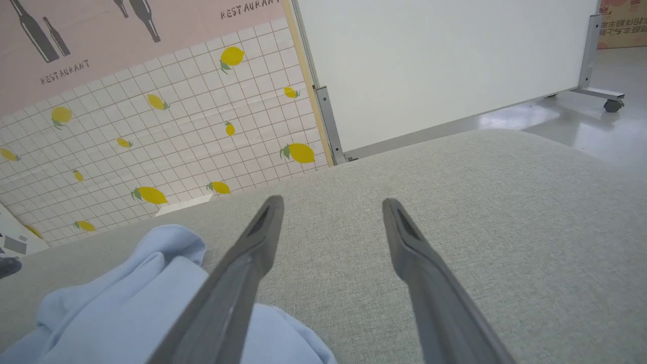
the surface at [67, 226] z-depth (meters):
0.976
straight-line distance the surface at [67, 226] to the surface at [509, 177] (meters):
1.455
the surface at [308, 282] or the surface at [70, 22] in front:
surface at [308, 282]
